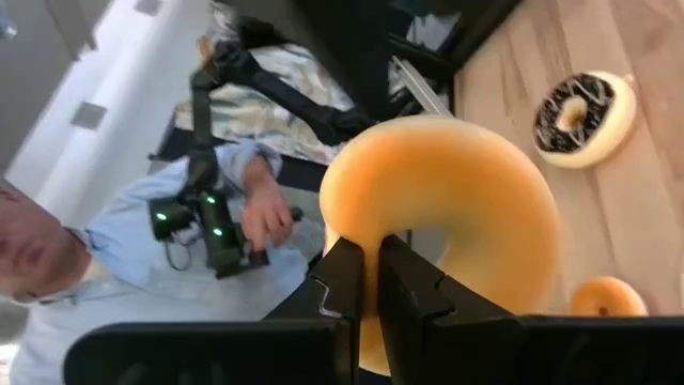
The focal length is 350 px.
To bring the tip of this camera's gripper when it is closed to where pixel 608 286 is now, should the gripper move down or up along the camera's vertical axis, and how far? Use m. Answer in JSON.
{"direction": "down", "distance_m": 0.047}

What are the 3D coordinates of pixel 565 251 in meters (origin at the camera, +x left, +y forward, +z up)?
(-0.192, 0.294, -0.051)

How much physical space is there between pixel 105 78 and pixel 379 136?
3553 millimetres

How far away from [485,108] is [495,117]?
30 millimetres

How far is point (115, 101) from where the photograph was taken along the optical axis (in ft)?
9.399

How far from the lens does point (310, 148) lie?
2817mm

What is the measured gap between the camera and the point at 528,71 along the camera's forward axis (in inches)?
15.48

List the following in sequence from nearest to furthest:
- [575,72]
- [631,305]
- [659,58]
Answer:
[631,305] < [659,58] < [575,72]

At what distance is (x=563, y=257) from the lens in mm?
294

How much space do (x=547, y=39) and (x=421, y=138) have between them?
15.01 inches

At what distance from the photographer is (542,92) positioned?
36.5cm

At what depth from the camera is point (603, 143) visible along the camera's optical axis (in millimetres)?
266

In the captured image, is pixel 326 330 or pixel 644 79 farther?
pixel 644 79

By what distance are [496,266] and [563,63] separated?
339 mm

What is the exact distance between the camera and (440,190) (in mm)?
96

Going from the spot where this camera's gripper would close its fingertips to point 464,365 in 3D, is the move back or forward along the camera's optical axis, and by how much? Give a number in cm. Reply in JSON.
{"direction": "back", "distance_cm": 6.1}

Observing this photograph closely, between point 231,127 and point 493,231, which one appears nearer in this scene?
point 493,231

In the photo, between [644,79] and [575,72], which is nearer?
[644,79]

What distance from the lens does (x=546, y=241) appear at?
0.099 m

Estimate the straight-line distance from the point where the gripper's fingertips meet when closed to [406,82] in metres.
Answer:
0.488

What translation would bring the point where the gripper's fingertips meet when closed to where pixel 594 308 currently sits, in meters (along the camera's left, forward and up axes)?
(-0.169, 0.134, -0.064)

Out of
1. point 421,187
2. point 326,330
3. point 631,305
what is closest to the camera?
point 326,330

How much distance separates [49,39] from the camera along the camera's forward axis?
2.646 meters

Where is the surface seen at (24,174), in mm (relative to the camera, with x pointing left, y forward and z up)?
(2446, 2660, 128)

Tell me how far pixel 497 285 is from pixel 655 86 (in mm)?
265

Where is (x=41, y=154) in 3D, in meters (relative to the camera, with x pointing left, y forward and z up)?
(2.360, 2.713, 0.291)
